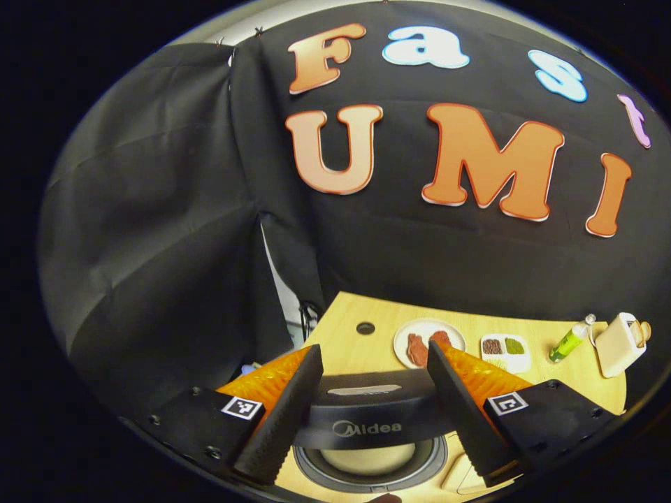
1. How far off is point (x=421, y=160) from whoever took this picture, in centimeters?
49.3 centimeters.
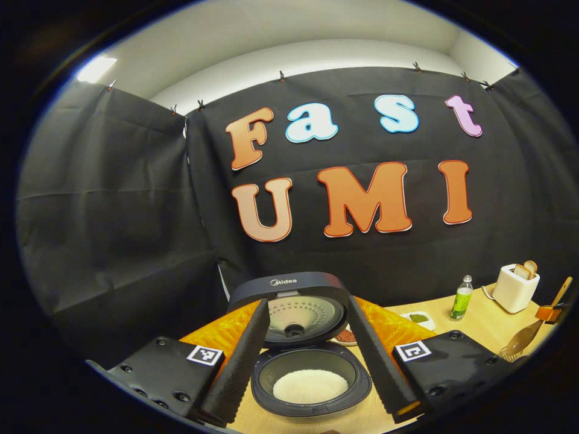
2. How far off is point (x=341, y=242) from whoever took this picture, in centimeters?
76.3 centimeters.
